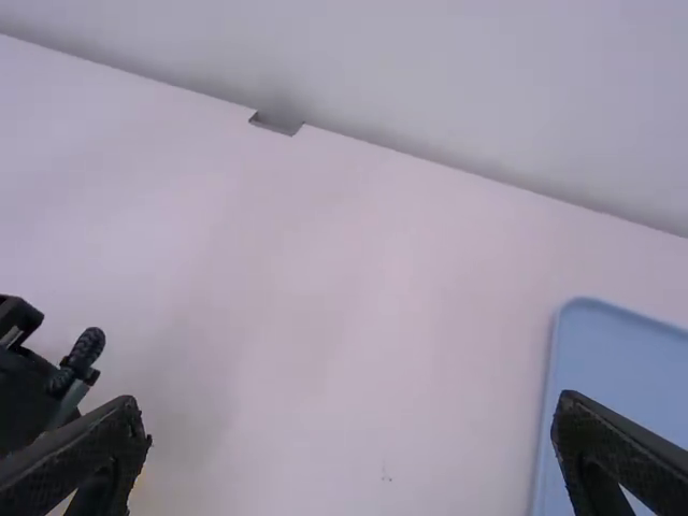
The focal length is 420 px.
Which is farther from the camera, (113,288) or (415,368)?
(113,288)

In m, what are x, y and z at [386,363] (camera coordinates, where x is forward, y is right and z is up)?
(0.340, 0.033, -0.081)

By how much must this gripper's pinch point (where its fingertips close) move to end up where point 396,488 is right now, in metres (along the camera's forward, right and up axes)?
(0.190, 0.034, -0.119)

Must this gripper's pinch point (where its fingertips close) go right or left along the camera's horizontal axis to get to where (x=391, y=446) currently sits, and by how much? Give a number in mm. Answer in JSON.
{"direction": "right", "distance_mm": 33}

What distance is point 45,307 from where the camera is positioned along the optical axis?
1.154 feet

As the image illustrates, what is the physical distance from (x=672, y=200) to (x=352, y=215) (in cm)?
34.7

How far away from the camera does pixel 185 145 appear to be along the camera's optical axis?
493 mm

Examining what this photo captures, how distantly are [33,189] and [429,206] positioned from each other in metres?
0.416

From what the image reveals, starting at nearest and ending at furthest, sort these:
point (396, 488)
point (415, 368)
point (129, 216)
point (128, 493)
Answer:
point (128, 493) < point (396, 488) < point (415, 368) < point (129, 216)

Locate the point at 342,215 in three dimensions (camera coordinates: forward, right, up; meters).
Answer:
(0.439, -0.003, 0.049)

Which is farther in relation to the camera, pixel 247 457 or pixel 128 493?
pixel 247 457

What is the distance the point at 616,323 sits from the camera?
375 mm

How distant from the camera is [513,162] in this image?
0.491 metres

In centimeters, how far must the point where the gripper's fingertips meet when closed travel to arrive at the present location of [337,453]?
22.5

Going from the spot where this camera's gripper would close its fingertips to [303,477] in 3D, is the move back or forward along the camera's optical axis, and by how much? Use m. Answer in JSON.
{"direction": "forward", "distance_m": 0.191}

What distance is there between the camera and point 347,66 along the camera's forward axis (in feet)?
1.594

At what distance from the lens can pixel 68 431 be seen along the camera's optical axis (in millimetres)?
74

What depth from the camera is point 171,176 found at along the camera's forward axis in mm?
459

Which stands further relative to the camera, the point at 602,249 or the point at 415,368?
the point at 602,249

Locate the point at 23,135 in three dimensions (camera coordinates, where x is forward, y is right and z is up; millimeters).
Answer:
(486, -376, 148)

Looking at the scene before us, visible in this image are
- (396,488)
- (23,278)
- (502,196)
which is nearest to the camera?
(396,488)

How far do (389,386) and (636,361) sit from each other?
213mm

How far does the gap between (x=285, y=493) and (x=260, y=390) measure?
0.245 ft

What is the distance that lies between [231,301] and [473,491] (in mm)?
238

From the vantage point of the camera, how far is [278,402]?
31.6 cm

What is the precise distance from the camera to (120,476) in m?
0.086

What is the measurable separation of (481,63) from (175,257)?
1.180 ft
